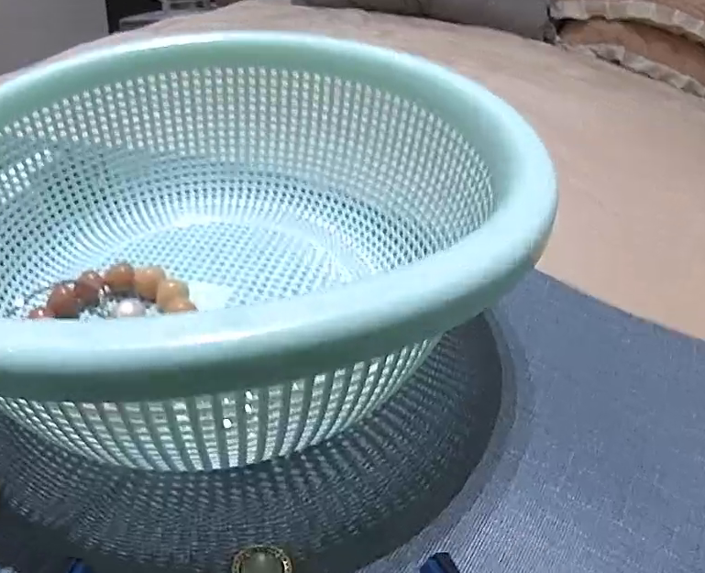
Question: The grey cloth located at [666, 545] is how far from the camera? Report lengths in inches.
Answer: Around 5in.

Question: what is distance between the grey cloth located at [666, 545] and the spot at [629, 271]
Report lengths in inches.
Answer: I get 6in.

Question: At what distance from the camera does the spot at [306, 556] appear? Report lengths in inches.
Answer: It's roughly 5in from the lens.

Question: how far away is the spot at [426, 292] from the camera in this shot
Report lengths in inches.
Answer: Its depth is about 4in.

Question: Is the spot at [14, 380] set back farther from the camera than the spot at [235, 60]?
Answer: No

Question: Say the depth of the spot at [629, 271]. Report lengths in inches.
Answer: Depth: 10in.

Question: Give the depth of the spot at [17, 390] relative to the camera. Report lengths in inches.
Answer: Around 3in.

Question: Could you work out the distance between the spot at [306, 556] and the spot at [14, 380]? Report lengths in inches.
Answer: approx 3in

